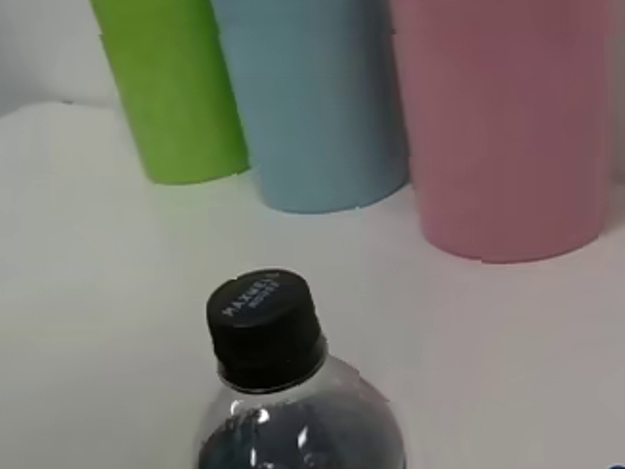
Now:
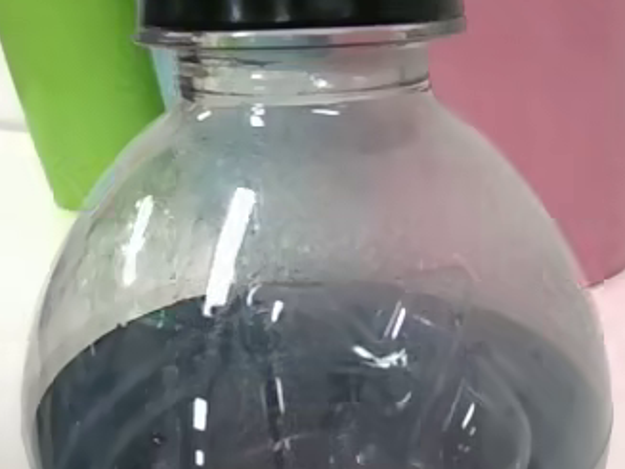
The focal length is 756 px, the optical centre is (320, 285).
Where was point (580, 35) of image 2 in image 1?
[549, 70]
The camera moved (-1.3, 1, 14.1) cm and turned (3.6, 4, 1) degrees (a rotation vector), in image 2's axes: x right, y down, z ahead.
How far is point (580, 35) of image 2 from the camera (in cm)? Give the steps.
In image 1: (549, 70)
Lens distortion: small
Corrected for the turn = (549, 70) rotated by (-3.6, -4, -1) degrees = (486, 121)
Shift in x = 486 - 580 = -94 px
Pixels from centre = 486 - 320 = 166 px
Depth = (focal length * move right - pixels from centre * move ahead) / shift = (756 * (-1.3) - 166 * 14.1) / (-94) = (-982.8 - 2340.6) / (-94) = -3323.4 / (-94) = 35.4 cm
